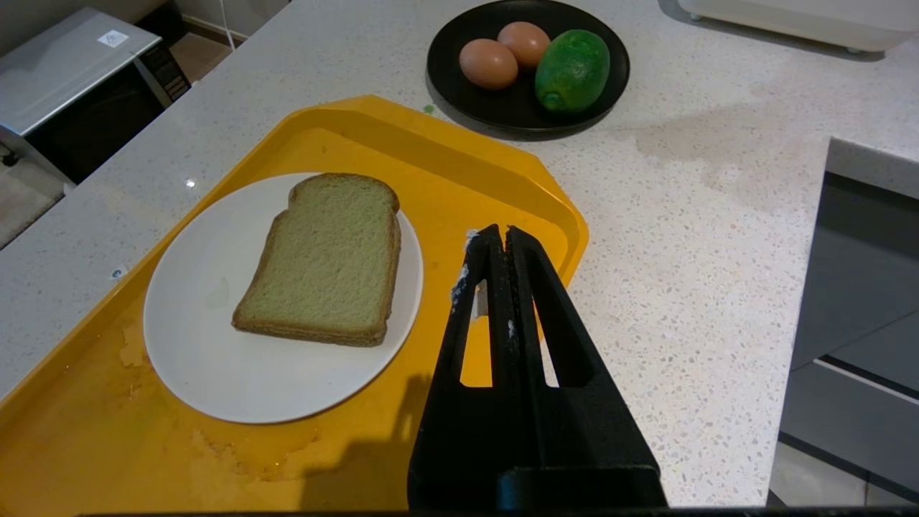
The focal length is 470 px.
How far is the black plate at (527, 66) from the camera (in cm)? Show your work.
Real size: about 20.5 cm
Endpoints: (427, 66), (629, 66)
Size in the image = 629 - 427 = 202 px
Depth = focal length * real size / size in the image = 470 * 20.5 / 202 = 47.7 cm
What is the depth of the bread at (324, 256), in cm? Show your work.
Real size: about 10.4 cm
Endpoints: (264, 247), (396, 267)
Size in the image = sqrt((396 - 264)^2 + (267 - 247)^2) = 134 px
Depth = focal length * real size / size in the image = 470 * 10.4 / 134 = 36.5 cm
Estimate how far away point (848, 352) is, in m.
0.697
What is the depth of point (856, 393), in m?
0.774
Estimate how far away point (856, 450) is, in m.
0.919
